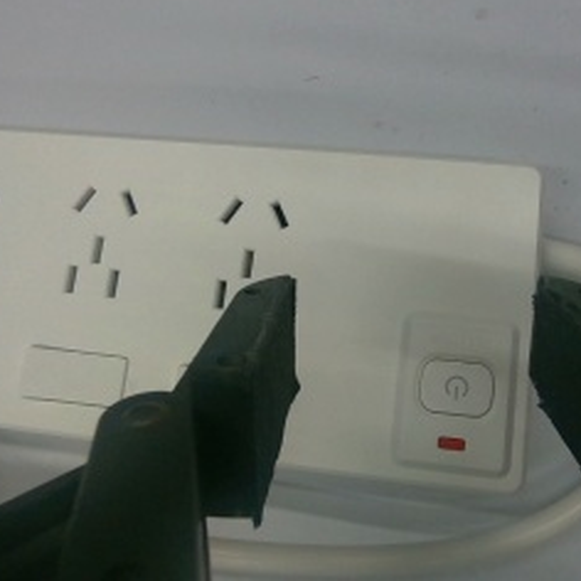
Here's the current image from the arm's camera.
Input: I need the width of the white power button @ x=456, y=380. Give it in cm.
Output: roughly 1.3cm
